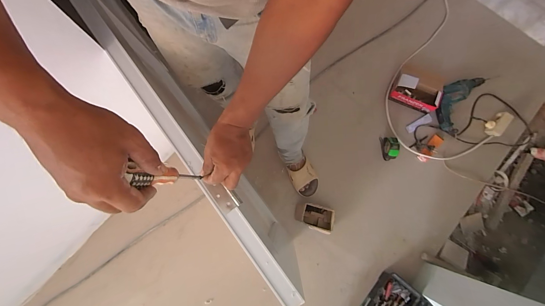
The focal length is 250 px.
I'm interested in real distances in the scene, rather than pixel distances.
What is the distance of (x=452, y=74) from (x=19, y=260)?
188.4 cm

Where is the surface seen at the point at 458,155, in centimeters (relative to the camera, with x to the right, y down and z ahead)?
(83.6, 1.0, 111.8)

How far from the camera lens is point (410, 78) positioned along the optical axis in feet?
3.494

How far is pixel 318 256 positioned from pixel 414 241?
39.0 centimetres

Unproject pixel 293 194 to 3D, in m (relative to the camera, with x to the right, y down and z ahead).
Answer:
(0.091, 0.179, 1.072)

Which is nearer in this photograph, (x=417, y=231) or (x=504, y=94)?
(x=417, y=231)

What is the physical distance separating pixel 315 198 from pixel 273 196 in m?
0.180

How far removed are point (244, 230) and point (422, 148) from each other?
0.965 meters

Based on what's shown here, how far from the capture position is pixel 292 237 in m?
1.012

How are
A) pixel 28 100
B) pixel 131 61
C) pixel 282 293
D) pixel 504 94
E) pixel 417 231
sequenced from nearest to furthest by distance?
pixel 28 100, pixel 282 293, pixel 131 61, pixel 417 231, pixel 504 94

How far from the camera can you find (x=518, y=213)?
1.055 meters

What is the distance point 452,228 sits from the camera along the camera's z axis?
103.5 cm

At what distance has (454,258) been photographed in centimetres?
98.8

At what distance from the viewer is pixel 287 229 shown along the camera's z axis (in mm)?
1024

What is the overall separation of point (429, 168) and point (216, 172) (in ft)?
3.355

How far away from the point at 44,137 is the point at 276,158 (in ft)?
3.073

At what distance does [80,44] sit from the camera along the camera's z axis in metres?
0.487

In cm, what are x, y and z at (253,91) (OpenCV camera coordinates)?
(-2.7, -8.8, 35.8)

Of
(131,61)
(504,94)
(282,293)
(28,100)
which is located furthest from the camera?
(504,94)

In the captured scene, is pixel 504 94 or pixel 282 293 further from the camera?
pixel 504 94

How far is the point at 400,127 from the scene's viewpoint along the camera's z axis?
1.122 meters

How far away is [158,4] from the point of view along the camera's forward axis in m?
0.403

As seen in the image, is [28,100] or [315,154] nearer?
[28,100]
